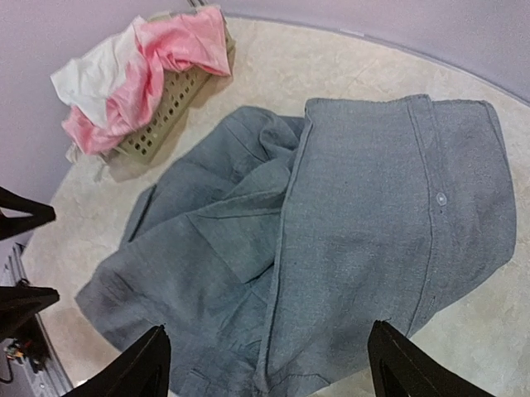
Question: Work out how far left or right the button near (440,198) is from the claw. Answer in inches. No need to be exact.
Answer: right by 6 in

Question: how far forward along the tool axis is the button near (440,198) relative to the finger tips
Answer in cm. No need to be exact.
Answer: 13 cm

